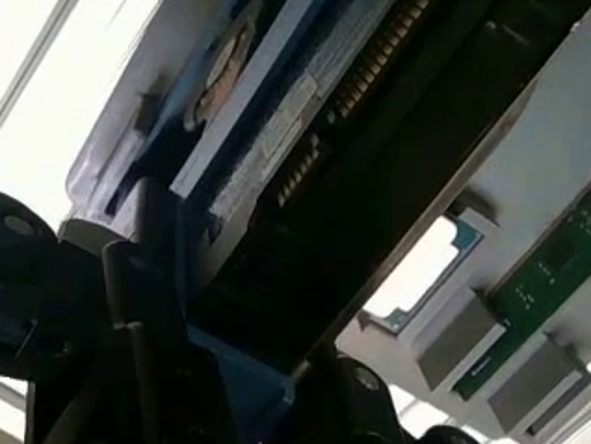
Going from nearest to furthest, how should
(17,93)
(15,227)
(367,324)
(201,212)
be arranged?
(15,227), (201,212), (17,93), (367,324)

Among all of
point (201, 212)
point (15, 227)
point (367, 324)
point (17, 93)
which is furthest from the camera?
point (367, 324)

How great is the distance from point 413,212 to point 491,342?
15.9 centimetres

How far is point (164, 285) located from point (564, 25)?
0.068 meters

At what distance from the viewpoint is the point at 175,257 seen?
0.132 m

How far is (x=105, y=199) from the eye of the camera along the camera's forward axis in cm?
22.3

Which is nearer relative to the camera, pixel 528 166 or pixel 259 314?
pixel 259 314

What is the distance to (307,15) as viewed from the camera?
0.138m

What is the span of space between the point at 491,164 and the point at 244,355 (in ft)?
0.528

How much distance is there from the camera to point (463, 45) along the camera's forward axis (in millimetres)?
111

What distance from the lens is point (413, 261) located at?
254 mm

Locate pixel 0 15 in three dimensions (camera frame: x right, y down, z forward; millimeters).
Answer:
(-94, -66, 230)

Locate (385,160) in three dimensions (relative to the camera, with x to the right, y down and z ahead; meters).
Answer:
(0.013, -0.009, 0.114)

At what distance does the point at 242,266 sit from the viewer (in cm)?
11.8

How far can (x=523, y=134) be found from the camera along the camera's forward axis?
25.6 cm

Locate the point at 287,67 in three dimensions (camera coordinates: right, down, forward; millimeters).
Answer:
(-2, -28, 141)

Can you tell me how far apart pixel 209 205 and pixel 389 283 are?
0.424 feet

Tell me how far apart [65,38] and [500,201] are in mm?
155

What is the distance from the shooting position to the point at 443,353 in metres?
0.270

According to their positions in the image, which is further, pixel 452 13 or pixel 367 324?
pixel 367 324

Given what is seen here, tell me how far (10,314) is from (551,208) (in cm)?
21.0

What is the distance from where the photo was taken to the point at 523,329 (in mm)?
258

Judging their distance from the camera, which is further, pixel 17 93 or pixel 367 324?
pixel 367 324
